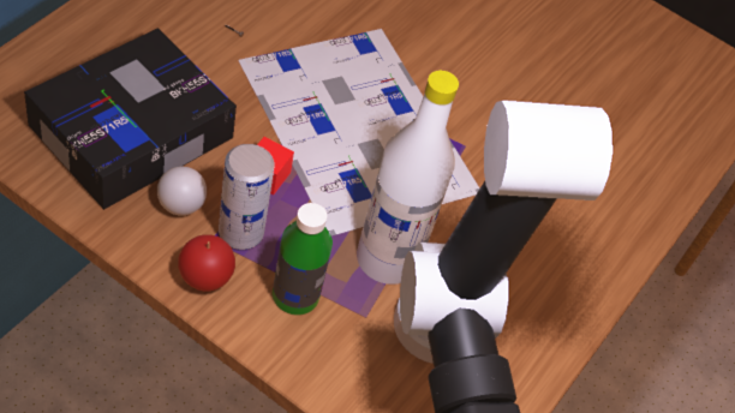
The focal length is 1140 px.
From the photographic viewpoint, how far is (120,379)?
7.253ft

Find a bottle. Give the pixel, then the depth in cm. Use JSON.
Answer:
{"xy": [303, 261], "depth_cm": 118.5}

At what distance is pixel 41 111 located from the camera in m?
1.309

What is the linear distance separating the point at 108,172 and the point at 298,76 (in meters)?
0.324

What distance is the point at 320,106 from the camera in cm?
146.3

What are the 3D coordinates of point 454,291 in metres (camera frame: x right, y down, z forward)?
(0.077, 0.075, 1.011)

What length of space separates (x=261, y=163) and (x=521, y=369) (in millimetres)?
372

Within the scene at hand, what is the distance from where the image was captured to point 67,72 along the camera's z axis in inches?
53.09

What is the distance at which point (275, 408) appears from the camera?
87.71 inches

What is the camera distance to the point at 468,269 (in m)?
0.992

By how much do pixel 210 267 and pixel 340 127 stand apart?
1.002 ft

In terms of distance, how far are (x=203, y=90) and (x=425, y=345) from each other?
41.1 centimetres

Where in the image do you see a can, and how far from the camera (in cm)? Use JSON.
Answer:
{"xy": [245, 196], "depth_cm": 122.6}

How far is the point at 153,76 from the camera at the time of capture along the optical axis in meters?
1.367

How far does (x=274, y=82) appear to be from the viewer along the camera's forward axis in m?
1.475

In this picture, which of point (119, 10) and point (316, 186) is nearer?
point (316, 186)

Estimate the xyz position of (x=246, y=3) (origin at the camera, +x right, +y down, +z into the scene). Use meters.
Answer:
(-0.165, -0.277, 1.557)

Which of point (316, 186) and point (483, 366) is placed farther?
point (316, 186)
